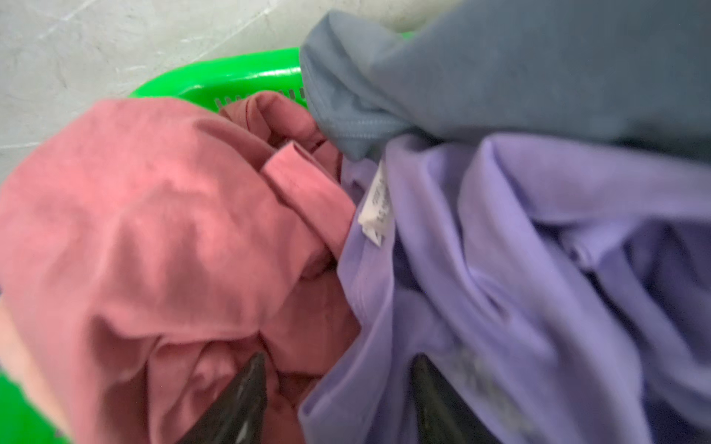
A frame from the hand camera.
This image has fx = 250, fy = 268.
Tell which is farther away: the spot at pixel 102,378 or the spot at pixel 242,74.
Options: the spot at pixel 242,74 | the spot at pixel 102,378
the spot at pixel 242,74
Would you say the spot at pixel 57,90 sits under 10cm away from the camera?
Options: Yes | No
No
Estimate depth: the spot at pixel 90,60.
Options: 16.3cm | 11.4cm
16.3cm
Who's closer to the camera, the spot at pixel 75,353 or the spot at pixel 75,127?
Options: the spot at pixel 75,127 | the spot at pixel 75,353
the spot at pixel 75,353
what's the real distance the spot at pixel 102,378 to the spot at pixel 75,127
Options: 34.7cm | 17.2cm | 4.3cm | 8.6cm
8.6cm
